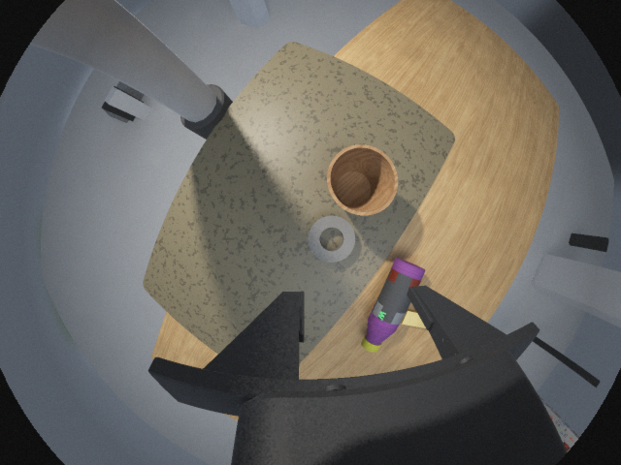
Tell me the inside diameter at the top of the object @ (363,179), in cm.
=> Approx. 6.8 centimeters
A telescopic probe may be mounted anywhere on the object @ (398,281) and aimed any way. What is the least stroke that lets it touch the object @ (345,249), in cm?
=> Approx. 6.2 centimeters
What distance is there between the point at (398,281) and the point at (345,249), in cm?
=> Approx. 8.3 centimeters
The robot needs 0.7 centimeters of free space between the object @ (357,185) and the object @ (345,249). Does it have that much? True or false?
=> True
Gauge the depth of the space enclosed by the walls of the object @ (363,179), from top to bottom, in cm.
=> Approx. 7.7 centimeters
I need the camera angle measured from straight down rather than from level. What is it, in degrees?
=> Approx. 6°
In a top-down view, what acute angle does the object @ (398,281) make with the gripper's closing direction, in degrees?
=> Approx. 70°
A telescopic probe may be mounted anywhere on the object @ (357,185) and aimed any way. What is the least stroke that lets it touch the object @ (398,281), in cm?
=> Approx. 8.1 centimeters
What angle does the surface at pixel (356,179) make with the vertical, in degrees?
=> Approx. 90°
